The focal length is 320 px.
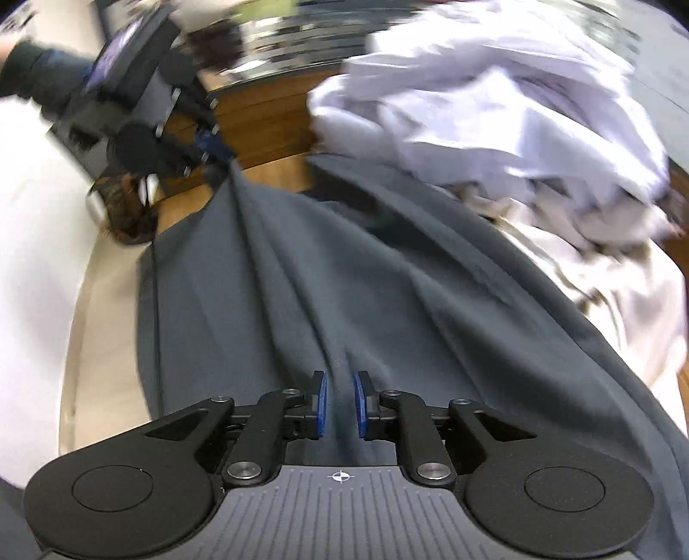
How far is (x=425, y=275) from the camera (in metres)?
0.226

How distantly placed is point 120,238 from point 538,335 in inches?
47.87

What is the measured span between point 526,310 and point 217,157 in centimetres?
32.8

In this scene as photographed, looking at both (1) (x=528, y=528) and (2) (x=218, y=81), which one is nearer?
(1) (x=528, y=528)

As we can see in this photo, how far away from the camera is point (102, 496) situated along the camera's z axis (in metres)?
0.037

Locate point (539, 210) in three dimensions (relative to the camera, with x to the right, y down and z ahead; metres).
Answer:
(0.178, -0.074, 0.234)

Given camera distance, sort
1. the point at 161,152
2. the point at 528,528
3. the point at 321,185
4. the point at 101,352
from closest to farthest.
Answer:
the point at 528,528 < the point at 161,152 < the point at 321,185 < the point at 101,352

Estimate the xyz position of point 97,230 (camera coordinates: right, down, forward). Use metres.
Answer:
(-1.473, -0.395, 1.516)

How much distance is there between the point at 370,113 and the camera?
0.301 meters

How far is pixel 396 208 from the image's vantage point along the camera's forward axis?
0.860 feet

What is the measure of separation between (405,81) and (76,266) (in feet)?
5.582

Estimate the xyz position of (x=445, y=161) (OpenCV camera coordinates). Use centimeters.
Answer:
(9.1, -11.3, 24.4)

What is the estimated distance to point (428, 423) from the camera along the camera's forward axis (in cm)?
7.3

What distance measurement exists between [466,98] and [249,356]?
0.272 m

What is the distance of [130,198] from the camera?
2.891 ft

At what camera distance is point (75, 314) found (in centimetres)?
110.4

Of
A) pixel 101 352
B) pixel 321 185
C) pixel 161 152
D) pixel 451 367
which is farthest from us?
pixel 101 352

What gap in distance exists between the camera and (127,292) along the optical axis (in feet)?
4.141

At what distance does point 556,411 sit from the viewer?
15.8 centimetres

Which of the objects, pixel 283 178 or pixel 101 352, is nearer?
pixel 283 178

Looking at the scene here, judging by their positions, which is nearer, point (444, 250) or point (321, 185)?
point (444, 250)

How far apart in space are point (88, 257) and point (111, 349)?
0.676 meters

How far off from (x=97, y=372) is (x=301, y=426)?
1.365 meters
